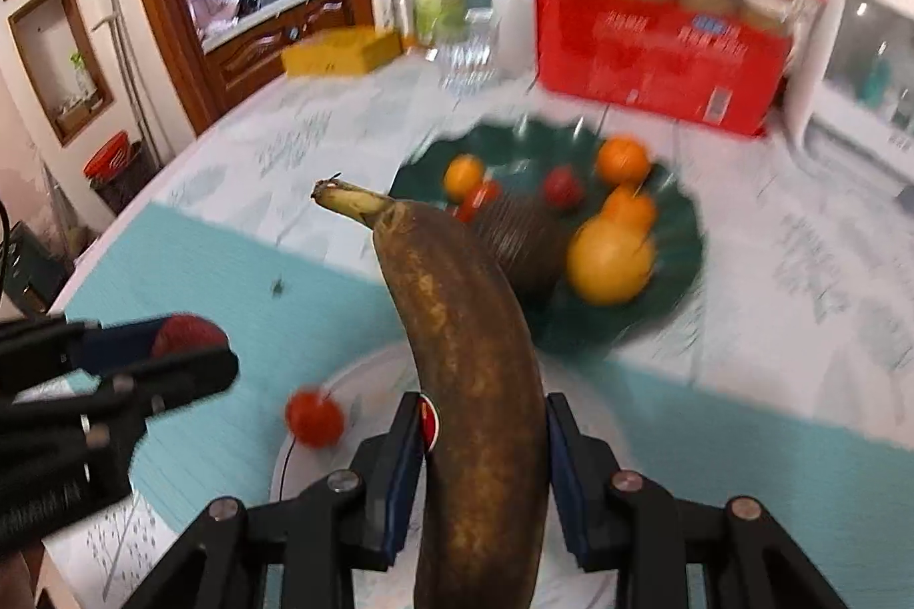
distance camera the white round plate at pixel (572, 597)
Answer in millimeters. 160 mm
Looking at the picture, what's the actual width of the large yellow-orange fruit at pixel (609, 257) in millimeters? 52 mm
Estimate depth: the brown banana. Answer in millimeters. 105 mm
